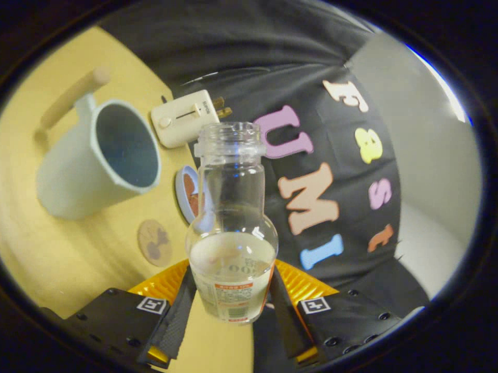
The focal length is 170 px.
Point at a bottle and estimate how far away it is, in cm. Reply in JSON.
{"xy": [232, 234], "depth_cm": 9.5}
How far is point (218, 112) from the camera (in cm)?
46.5
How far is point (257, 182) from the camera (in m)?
0.097
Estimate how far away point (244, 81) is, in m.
0.827
